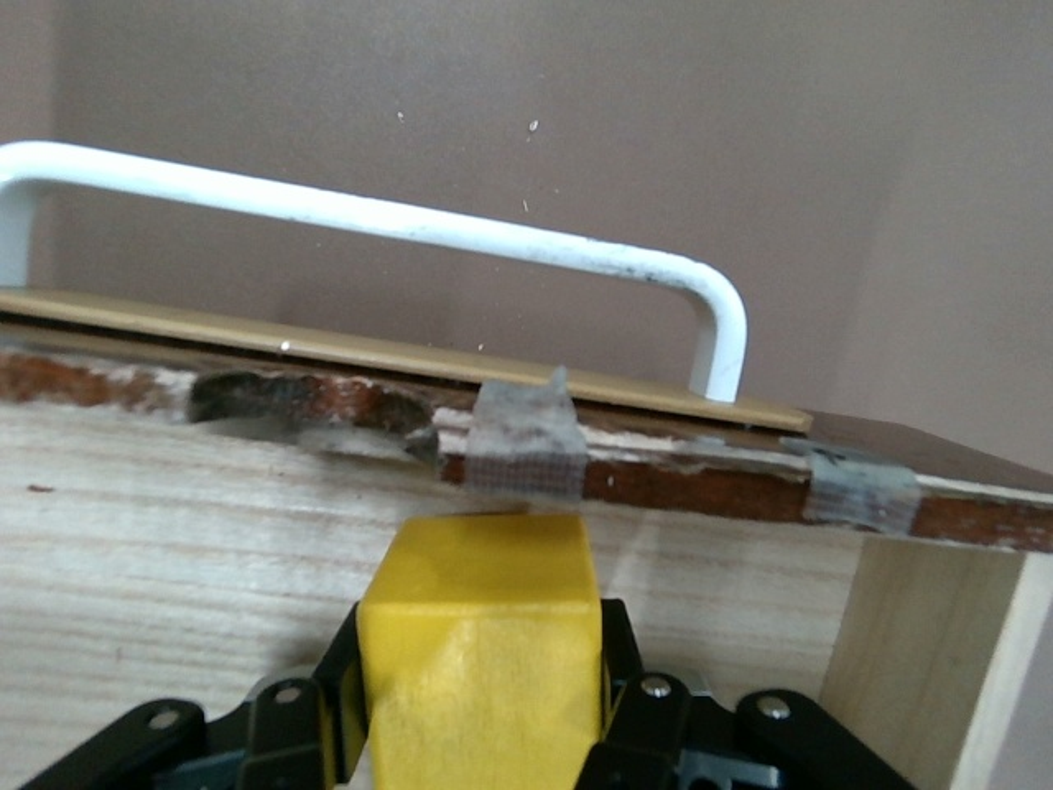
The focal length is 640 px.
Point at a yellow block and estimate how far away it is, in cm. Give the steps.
Position in the image: (481, 604)
Opposite edges: (362, 652), (599, 652)
Size in pixels = 599 - 362 = 237 px
True size ≈ 4.8 cm
Distance = focal length × true size / size in pixels = 640 × 4.8 / 237 = 13.0 cm
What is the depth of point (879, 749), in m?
0.17
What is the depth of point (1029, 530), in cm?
11.5
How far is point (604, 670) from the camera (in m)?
0.13
